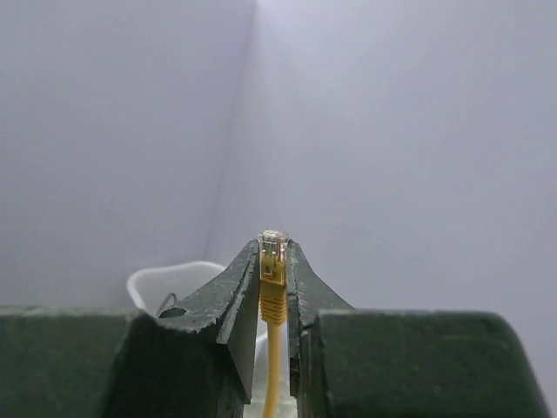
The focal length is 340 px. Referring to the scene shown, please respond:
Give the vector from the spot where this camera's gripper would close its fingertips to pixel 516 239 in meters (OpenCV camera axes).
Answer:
(0.364, 0.031, 0.375)

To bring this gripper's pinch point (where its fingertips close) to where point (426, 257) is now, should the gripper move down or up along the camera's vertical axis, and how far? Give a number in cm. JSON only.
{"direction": "down", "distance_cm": 7.2}

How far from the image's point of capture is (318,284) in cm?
9.6

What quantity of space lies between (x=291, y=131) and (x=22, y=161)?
0.55 meters

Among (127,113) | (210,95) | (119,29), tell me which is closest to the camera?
(119,29)

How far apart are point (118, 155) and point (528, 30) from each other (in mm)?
790

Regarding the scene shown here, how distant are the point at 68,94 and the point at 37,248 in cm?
32.2

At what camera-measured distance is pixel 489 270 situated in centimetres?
55.0

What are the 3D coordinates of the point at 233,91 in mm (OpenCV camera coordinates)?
(-139, -311, 923)

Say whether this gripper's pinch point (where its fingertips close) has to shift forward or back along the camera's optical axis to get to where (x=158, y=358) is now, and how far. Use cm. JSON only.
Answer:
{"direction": "back", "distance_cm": 10.8}

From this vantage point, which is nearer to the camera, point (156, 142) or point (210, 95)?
point (156, 142)

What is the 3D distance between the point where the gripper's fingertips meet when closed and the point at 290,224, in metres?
0.68

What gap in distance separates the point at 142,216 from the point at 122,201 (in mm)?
70

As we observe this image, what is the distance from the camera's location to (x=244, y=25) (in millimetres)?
870

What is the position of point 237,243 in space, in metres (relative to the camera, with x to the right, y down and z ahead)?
(-0.134, 0.102, 0.963)

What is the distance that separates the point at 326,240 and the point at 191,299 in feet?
2.25

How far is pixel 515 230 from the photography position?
0.52 meters

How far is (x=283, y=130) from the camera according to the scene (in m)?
0.83

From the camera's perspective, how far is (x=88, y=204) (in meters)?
0.75

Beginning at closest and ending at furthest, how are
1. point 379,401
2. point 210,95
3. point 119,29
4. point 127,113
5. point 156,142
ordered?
point 379,401
point 119,29
point 127,113
point 156,142
point 210,95

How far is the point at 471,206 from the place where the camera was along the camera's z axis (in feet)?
1.85

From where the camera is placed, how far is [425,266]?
61.7 centimetres

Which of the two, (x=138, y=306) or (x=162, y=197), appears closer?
(x=138, y=306)

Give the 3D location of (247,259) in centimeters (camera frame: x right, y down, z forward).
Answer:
(-1.3, 1.8, 11.9)

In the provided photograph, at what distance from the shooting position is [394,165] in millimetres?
649

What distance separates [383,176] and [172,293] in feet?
2.18

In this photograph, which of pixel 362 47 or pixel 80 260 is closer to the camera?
pixel 362 47
